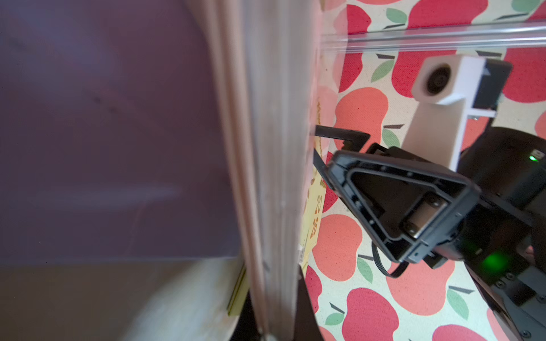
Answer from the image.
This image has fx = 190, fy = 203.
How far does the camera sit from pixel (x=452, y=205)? About 10.7cm.
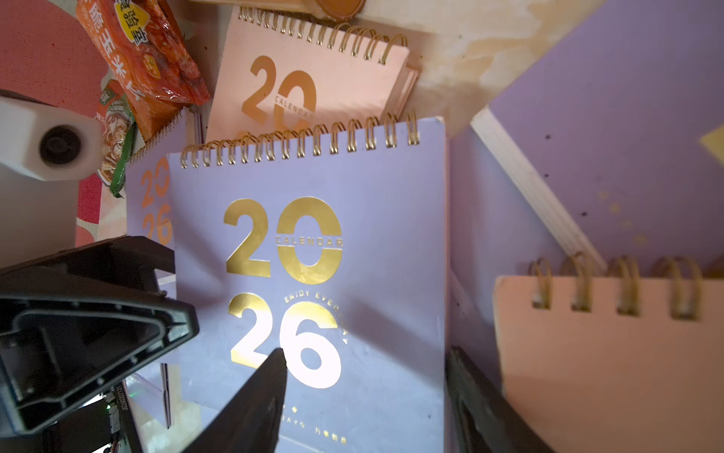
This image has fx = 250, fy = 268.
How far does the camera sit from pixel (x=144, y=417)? About 34.7cm.
